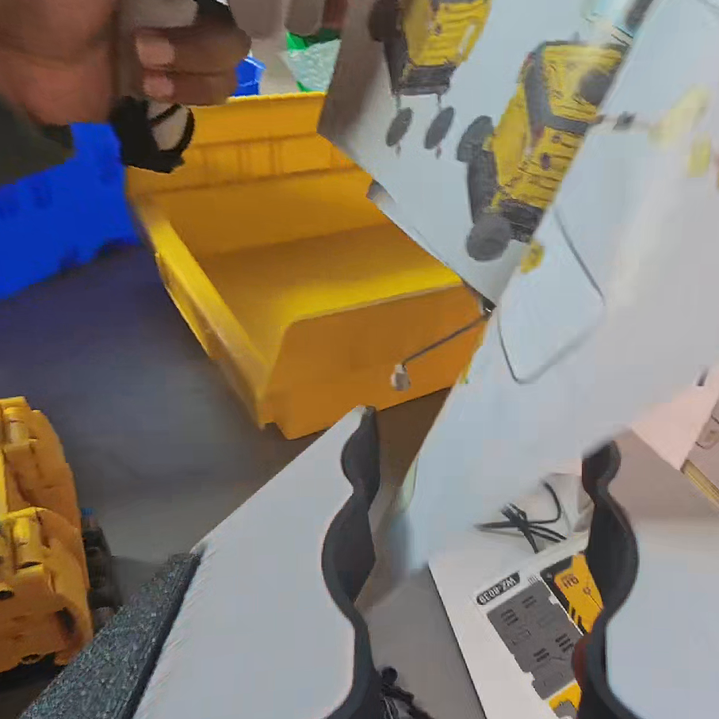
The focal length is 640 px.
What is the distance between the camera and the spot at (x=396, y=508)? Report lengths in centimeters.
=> 12.1 centimeters
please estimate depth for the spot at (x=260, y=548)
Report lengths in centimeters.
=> 9.4 centimeters
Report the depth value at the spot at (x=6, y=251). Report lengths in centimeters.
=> 46.1 centimeters
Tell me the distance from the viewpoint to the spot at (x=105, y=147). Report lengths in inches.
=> 19.0 inches
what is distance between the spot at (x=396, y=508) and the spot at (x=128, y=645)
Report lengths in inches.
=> 2.1 inches
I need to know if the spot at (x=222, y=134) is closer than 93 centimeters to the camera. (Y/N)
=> Y
